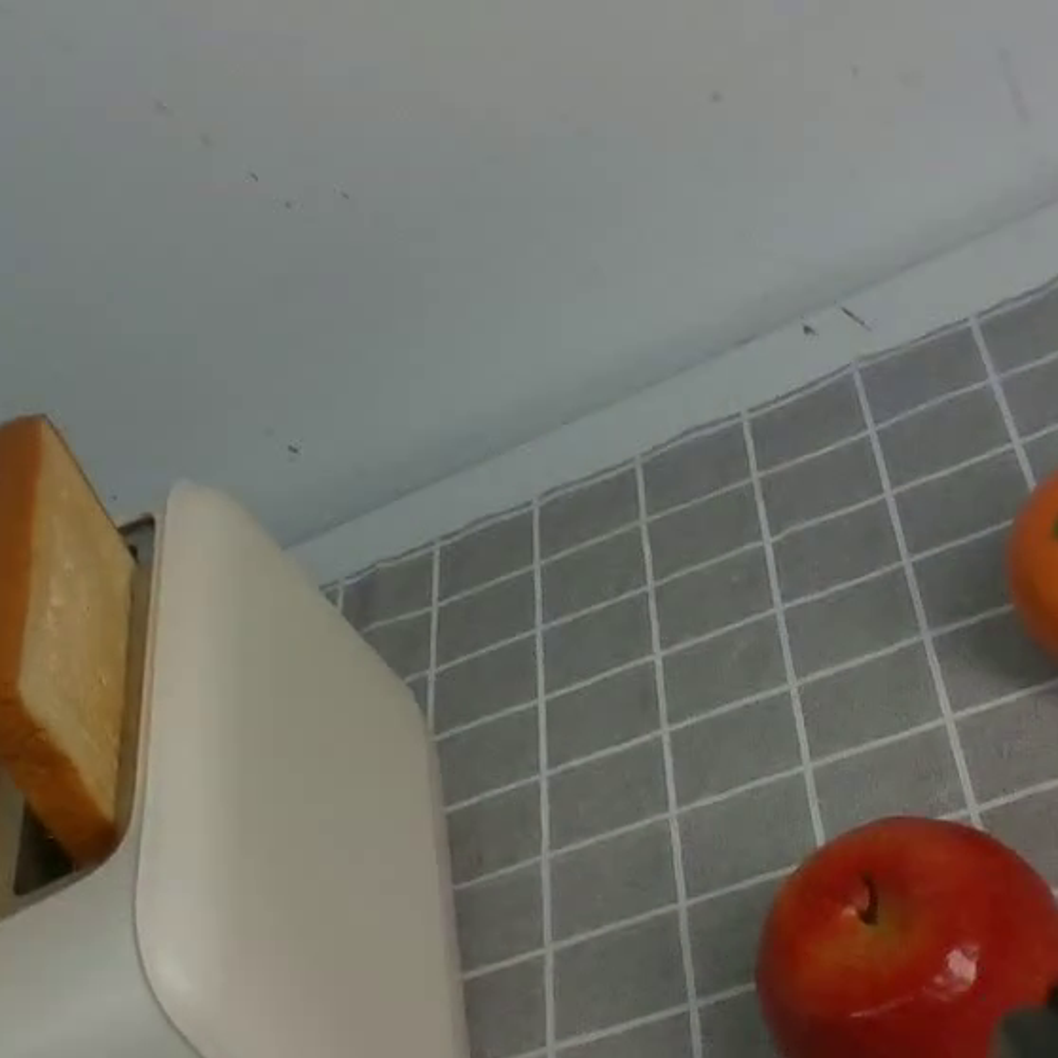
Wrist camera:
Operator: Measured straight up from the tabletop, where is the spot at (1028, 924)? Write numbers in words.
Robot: Six centimetres
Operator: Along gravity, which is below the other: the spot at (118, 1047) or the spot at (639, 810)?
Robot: The spot at (639, 810)
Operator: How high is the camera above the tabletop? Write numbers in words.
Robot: Forty-one centimetres
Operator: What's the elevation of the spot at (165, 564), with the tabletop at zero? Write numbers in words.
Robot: Seventeen centimetres
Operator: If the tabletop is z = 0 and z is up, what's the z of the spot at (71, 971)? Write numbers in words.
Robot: Sixteen centimetres
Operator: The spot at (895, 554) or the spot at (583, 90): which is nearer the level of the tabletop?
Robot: The spot at (895, 554)
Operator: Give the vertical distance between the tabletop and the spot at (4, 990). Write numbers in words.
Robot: Sixteen centimetres
